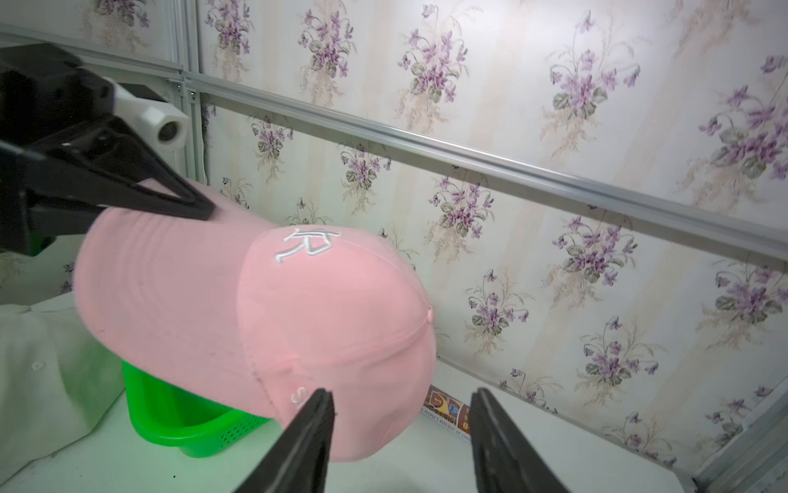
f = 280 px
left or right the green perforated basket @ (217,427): left
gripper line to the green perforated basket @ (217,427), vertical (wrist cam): down: 20 centimetres
